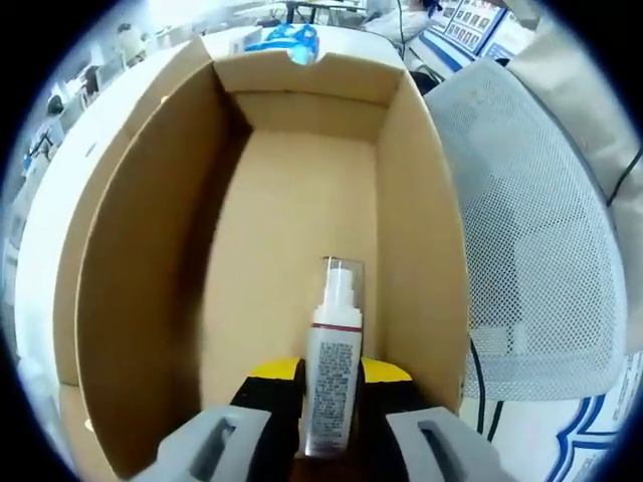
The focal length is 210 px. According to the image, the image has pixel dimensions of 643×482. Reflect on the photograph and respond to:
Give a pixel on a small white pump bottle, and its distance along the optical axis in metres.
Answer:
(333, 377), 0.095 metres

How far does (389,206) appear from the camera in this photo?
14.0 centimetres

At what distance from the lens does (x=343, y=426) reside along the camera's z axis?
8.1 cm

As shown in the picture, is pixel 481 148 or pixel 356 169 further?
pixel 481 148

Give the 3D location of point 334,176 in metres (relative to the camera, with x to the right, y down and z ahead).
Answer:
(0.002, -0.071, 0.165)

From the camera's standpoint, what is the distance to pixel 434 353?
0.251ft

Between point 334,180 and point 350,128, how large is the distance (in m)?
0.062

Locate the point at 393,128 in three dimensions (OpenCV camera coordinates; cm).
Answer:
(4.8, -10.4, 13.5)

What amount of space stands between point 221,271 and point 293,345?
7.0 cm

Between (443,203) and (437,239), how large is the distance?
0.053ft

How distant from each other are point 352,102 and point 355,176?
0.068 metres

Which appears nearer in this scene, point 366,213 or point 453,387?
point 453,387

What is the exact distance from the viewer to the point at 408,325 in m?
0.101

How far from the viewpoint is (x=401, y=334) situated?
0.353ft

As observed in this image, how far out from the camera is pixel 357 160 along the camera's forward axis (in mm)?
173

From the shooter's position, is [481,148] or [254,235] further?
[481,148]

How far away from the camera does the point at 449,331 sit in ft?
0.229

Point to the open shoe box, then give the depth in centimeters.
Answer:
(151, 251), 9.0 centimeters

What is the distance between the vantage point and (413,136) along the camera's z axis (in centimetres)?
10.6
